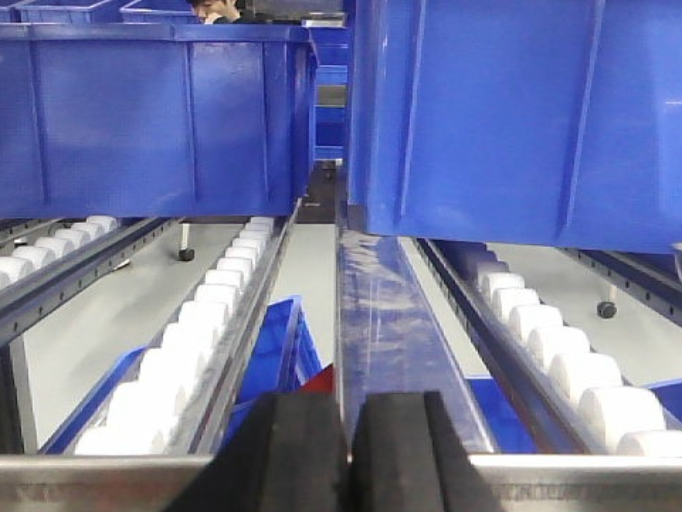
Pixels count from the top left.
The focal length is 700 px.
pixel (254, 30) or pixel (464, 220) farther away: Pixel (254, 30)
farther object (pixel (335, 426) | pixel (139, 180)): Pixel (139, 180)
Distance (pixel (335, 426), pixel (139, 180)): 23 in
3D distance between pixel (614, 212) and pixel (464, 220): 4 in
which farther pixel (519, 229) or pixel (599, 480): Pixel (519, 229)
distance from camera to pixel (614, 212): 17 in
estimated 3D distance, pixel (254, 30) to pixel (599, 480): 21 in
